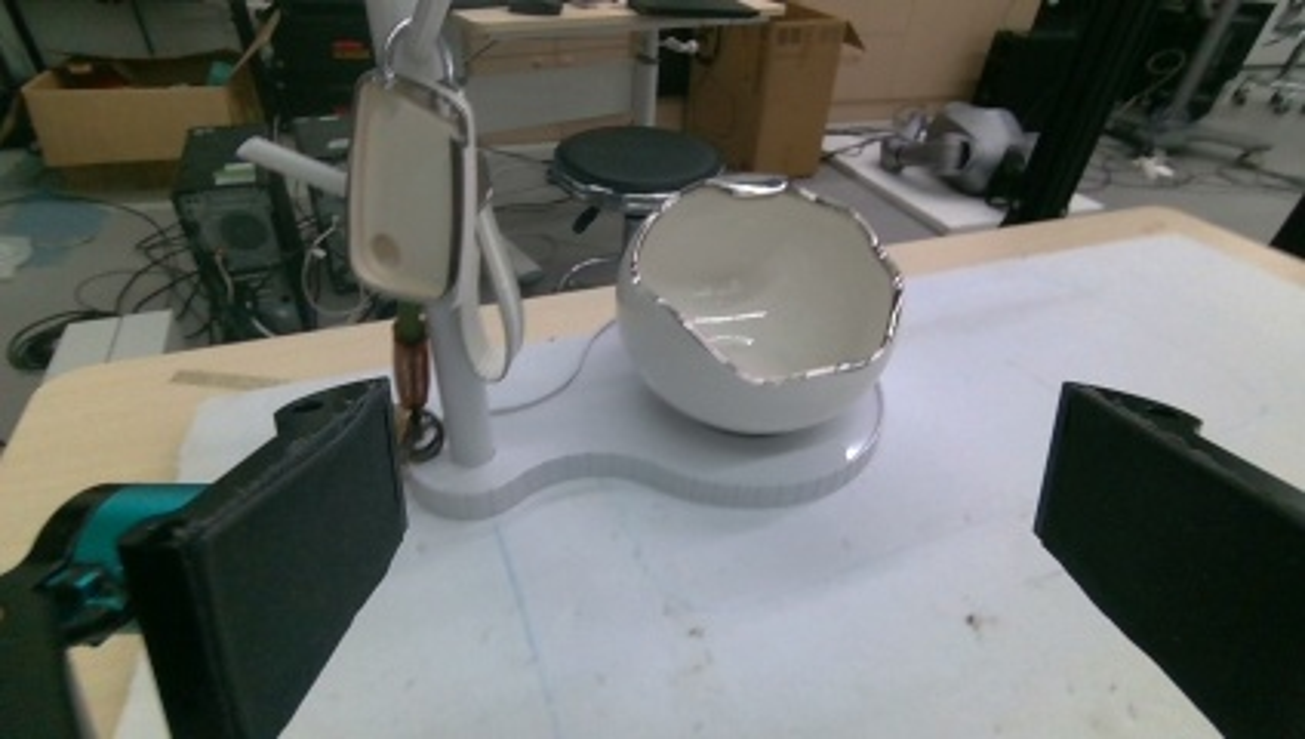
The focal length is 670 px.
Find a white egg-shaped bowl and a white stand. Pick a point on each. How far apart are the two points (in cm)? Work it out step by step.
White egg-shaped bowl: at (758, 284), depth ≈ 37.4 cm
White stand: at (601, 432), depth ≈ 32.9 cm
Difference in the image plane ≈ 11.5 cm
Depth difference = 37.4 - 32.9 = 4.5 cm
Distance = sqrt(difference in the image plane^2 + depth difference^2) = sqrt(11.5^2 + 4.5^2) = 12.3 cm
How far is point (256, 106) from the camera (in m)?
2.31
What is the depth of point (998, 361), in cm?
42.5
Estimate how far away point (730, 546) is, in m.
0.29
